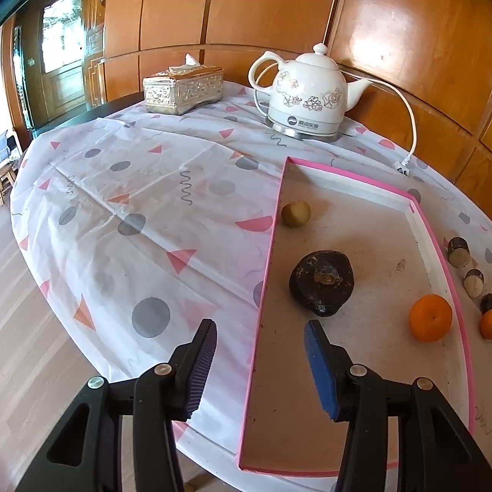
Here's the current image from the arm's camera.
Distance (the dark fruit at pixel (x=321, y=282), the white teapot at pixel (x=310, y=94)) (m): 0.338
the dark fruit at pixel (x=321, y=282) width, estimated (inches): 1.7
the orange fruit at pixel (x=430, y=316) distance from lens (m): 0.147
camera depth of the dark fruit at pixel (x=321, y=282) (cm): 15.9
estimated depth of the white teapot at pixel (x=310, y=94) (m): 0.310
